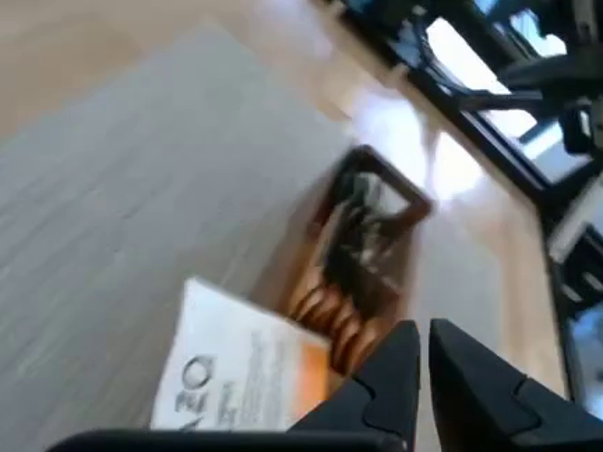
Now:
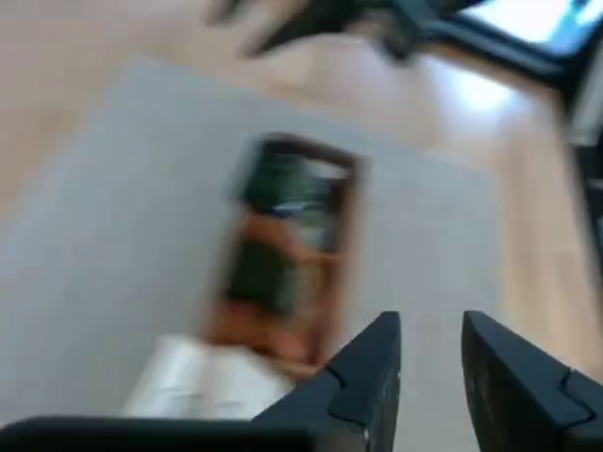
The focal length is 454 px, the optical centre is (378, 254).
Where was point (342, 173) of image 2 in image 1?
[406, 208]
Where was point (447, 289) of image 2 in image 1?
hidden
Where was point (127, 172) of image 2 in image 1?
[184, 126]
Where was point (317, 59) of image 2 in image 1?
[366, 99]
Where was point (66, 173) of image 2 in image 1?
[120, 100]
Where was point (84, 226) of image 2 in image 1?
[129, 163]
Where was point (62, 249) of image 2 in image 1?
[100, 178]
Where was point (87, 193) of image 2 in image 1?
[138, 129]
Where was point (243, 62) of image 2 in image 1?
[304, 72]
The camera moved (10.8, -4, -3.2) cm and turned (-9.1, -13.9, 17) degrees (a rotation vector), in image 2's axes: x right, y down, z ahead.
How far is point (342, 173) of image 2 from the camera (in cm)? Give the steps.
In image 1: (406, 208)
Lens distortion: small
Without the rotation = (406, 208) rotated by (9.1, 13.9, -17) degrees = (494, 107)
Parallax in x = 494 - 342 = 152 px
Pixels from centre = 494 - 378 = 116 px
Depth = (focal length × move right - pixels from centre × move ahead) / parallax = (454 × 10.8 - 116 × (-3.2)) / 152 = (4903.2 - (-371.2)) / 152 = 5274.4 / 152 = 34.7 cm
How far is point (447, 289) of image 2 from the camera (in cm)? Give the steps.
In image 1: hidden, so can't triangulate
Depth ≈ 39.1 cm
